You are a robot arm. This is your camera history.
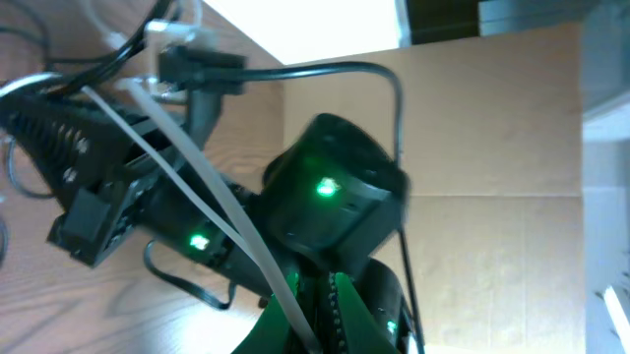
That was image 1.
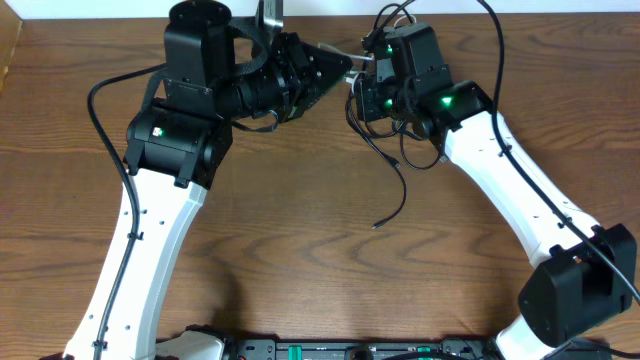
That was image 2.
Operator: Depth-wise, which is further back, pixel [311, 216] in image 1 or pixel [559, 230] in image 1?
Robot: pixel [559, 230] in image 1
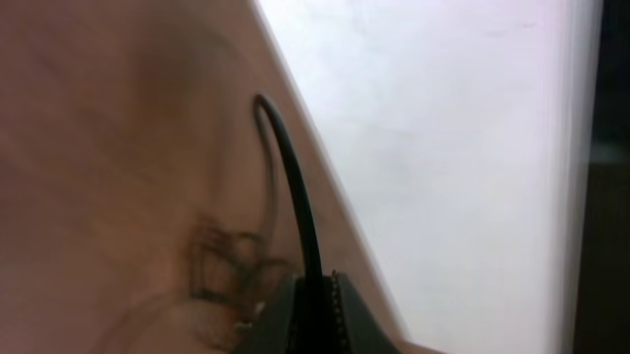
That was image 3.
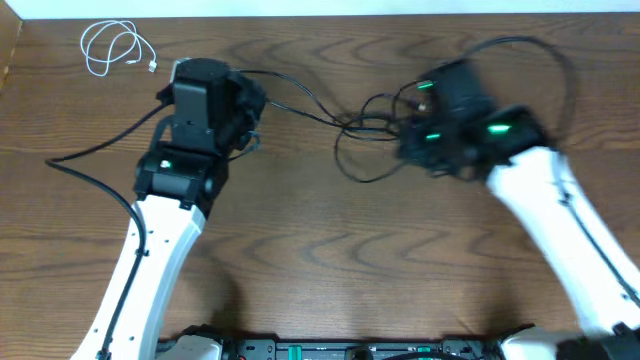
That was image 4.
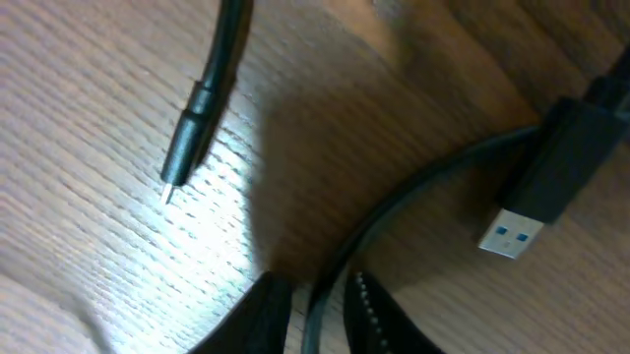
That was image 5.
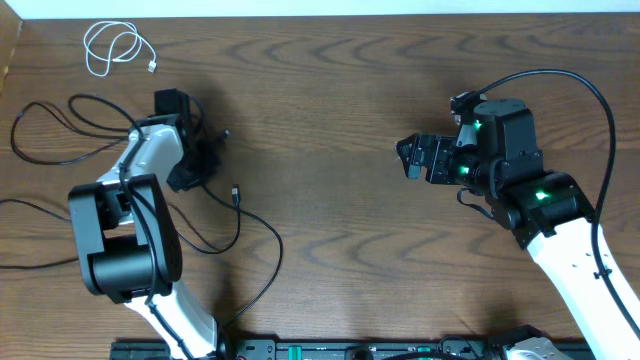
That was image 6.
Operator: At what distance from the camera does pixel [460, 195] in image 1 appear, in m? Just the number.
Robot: 0.826
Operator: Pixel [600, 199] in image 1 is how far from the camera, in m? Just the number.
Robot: 2.740
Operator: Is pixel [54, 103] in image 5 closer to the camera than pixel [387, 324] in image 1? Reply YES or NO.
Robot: YES
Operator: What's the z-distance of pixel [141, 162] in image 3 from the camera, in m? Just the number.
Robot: 0.327
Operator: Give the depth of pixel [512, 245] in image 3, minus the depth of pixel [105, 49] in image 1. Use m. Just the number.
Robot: 0.083
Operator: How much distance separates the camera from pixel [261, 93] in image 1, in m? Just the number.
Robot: 0.879
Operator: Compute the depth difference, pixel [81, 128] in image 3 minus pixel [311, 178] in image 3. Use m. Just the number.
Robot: -0.273
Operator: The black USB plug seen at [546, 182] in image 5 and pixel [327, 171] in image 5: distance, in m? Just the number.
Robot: 0.052
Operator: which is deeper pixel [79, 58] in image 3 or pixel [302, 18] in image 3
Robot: pixel [302, 18] in image 3
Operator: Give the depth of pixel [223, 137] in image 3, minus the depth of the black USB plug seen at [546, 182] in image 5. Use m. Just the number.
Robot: 0.336
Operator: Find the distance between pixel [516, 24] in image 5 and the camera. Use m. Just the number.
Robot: 0.073
